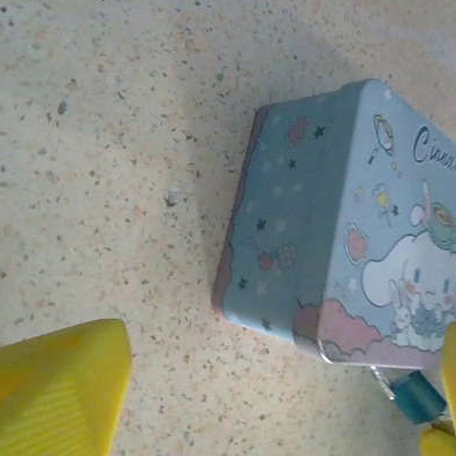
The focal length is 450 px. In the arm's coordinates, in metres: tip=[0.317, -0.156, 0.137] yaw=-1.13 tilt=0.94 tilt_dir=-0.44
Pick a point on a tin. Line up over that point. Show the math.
Tin: pixel (371, 226)
Going straight down, the gripper lands at: (60, 277)
Offset right in the image ≈ 0.106 m
Offset up in the image ≈ 0.021 m
Image right, in the arm's axes = (cos(yaw), sin(yaw)) = (cos(-1.13), sin(-1.13)) = (0.427, -0.904)
Image up, in the arm's axes = (-sin(yaw), cos(yaw)) = (0.904, 0.427)
Move = offset right × image right + offset up × image up = 0.106 × (0.427, -0.904) + 0.021 × (0.904, 0.427) = (0.064, -0.087) m
Target = tip + move = (0.317, -0.156) + (0.064, -0.087) = (0.381, -0.243) m
Length of the move = √(0.064² + (-0.087)²) = 0.108 m
Lined up already (within 0.02 m)? 0.108 ≥ 0.02, so no
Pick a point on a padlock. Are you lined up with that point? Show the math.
Padlock: pixel (417, 396)
Going straight down, the gripper lands at: (60, 277)
Offset right in the image ≈ 0.166 m
Offset up in the image ≈ -0.076 m
Image right, in the arm's axes = (cos(yaw), sin(yaw)) = (cos(-1.13), sin(-1.13)) = (0.427, -0.904)
Image up, in the arm's axes = (-sin(yaw), cos(yaw)) = (0.904, 0.427)
Move = offset right × image right + offset up × image up = 0.166 × (0.427, -0.904) + (-0.076) × (0.904, 0.427) = (0.002, -0.183) m
Target = tip + move = (0.317, -0.156) + (0.002, -0.183) = (0.319, -0.339) m
Length of the move = √(0.002² + (-0.183)²) = 0.183 m
Lined up (within 0.02 m)? 0.183 ≥ 0.02, so no
